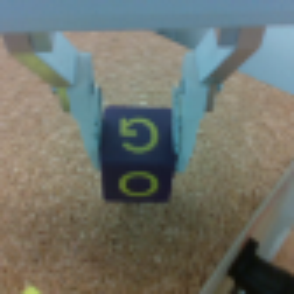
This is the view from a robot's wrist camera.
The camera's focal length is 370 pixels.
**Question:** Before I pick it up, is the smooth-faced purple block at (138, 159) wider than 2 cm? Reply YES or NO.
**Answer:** YES

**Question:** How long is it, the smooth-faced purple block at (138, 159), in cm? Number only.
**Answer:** 5.0

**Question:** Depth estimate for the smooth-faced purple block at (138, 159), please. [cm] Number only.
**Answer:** 17.6

